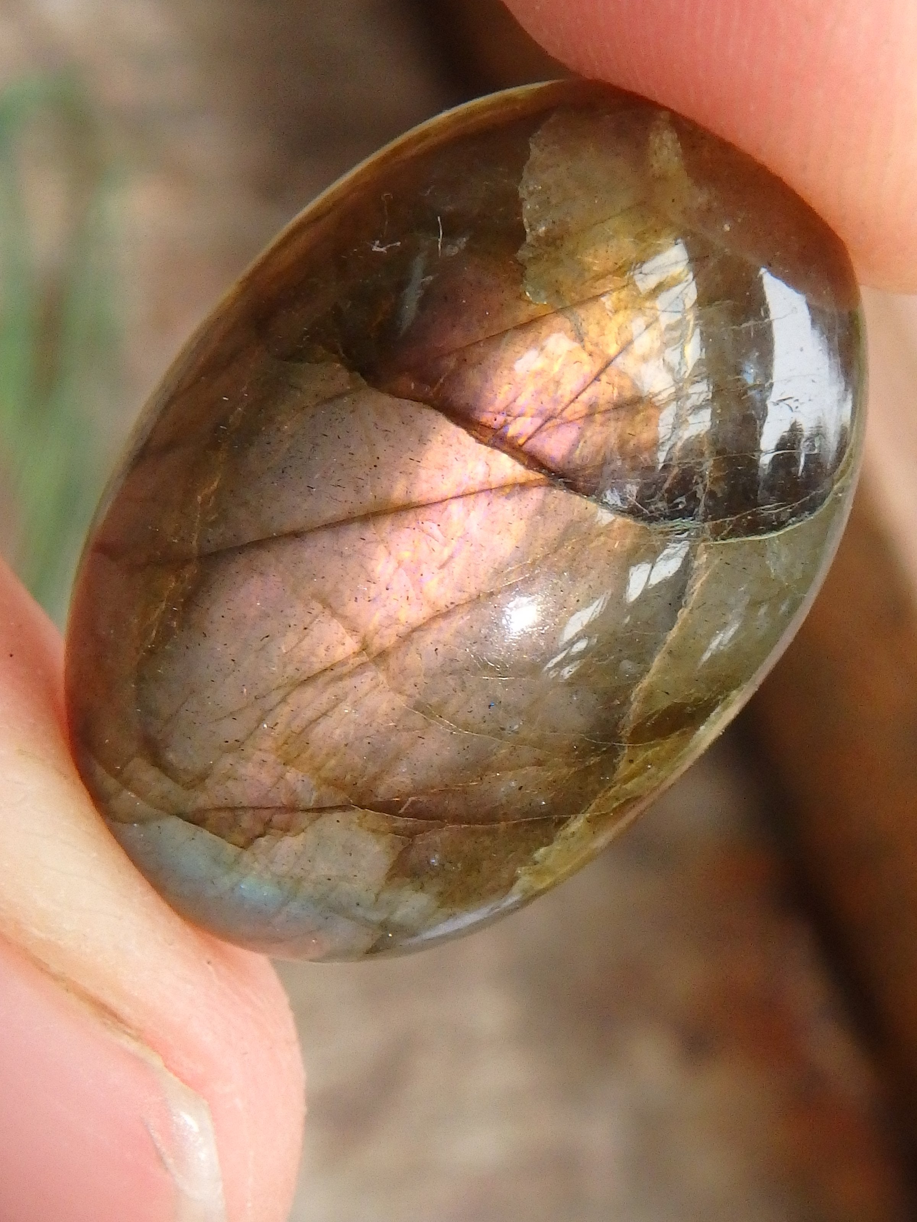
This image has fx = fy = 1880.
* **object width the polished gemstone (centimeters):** 1.8
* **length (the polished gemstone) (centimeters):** 2.6
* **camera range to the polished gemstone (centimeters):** 5.1
